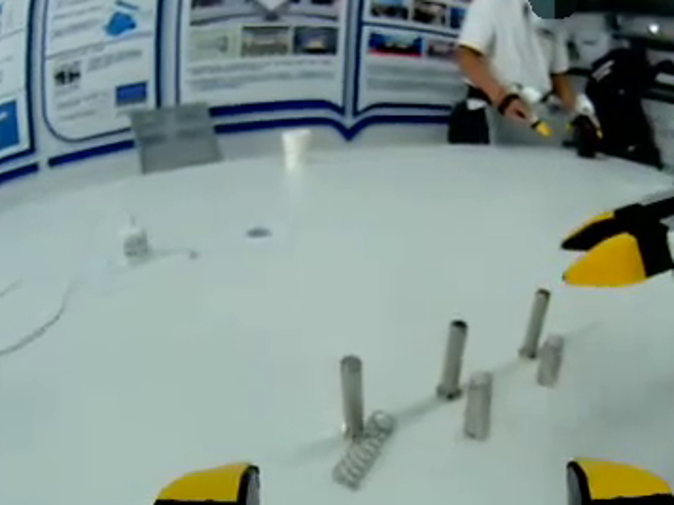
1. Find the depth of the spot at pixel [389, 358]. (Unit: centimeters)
29.7 cm
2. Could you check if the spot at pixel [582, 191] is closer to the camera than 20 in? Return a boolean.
false
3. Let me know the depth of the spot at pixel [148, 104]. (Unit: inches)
73.8 in
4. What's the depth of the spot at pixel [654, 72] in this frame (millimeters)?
1596 mm
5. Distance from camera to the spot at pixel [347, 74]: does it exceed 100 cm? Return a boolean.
true
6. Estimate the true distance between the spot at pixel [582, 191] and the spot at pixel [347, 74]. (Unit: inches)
69.6 in
